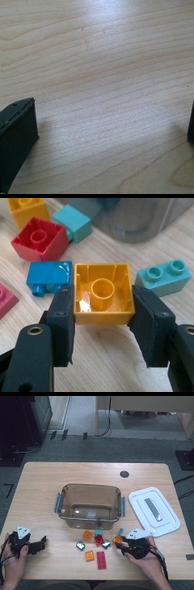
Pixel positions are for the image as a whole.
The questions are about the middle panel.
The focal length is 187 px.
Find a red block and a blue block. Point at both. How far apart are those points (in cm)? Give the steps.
Red block: pixel (38, 239), depth ≈ 15.0 cm
Blue block: pixel (48, 276), depth ≈ 13.2 cm
Offset in the image plane ≈ 3.3 cm
Depth offset = 15.0 - 13.2 = 1.8 cm
Distance = √(offset in the image plane² + depth offset²) = √(3.3² + 1.8²) = 3.8 cm
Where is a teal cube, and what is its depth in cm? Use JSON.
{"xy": [73, 222], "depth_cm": 15.8}
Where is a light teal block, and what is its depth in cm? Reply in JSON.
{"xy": [163, 276], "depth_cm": 11.9}
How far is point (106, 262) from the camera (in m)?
0.15
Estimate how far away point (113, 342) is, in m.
0.12
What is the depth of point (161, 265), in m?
0.12
